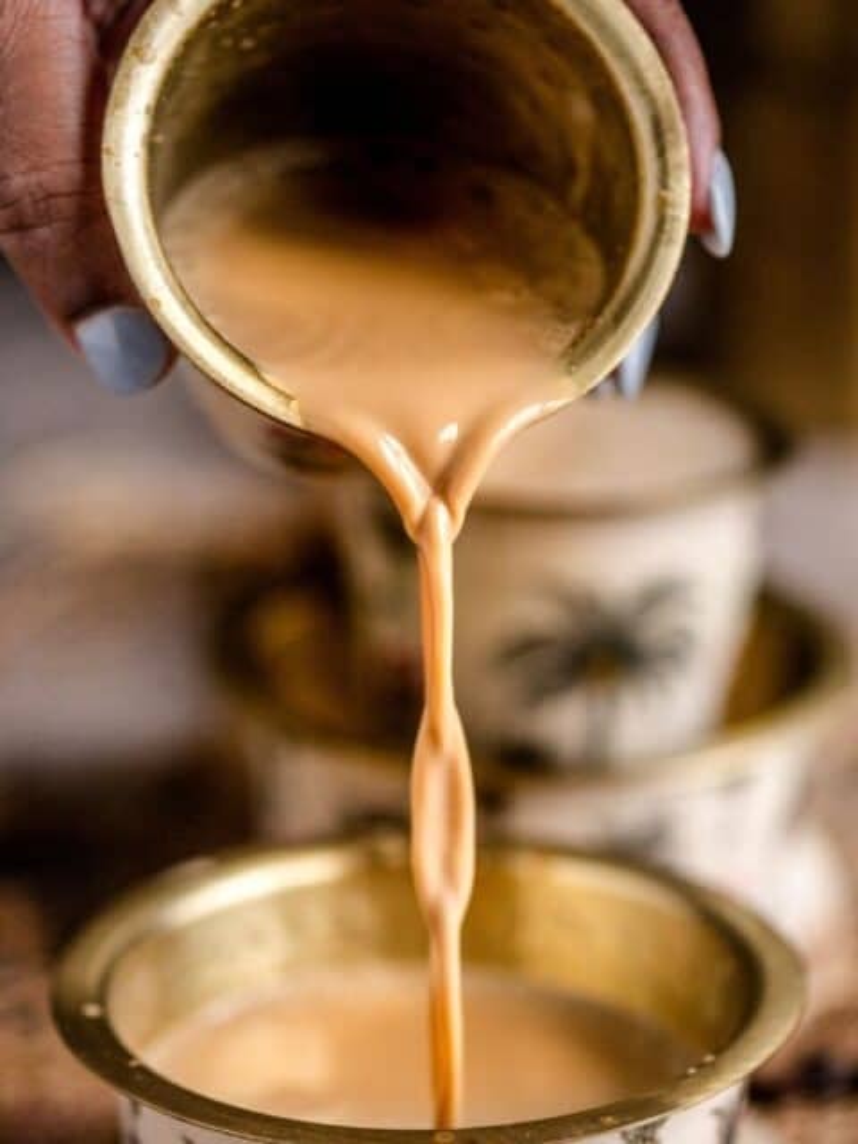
Looking through the camera, the white cup with black design located at 585,578 is about 51.8 cm away.
The distance from the camera to the spot at pixel 585,617 is 52.0 cm.
The segment joining the spot at pixel 433,751 and the white cup with black design located at 585,578 has a length of 9.2 cm.
The spot at pixel 585,617 and the spot at pixel 63,24 sit about 15.1 cm from each other.
The camera sees the spot at pixel 433,751 at a depth of 43.2 cm.
Measured from the camera, the spot at pixel 63,24 is 41.3 cm away.
Looking through the camera, the spot at pixel 38,957 is about 54.5 cm away.
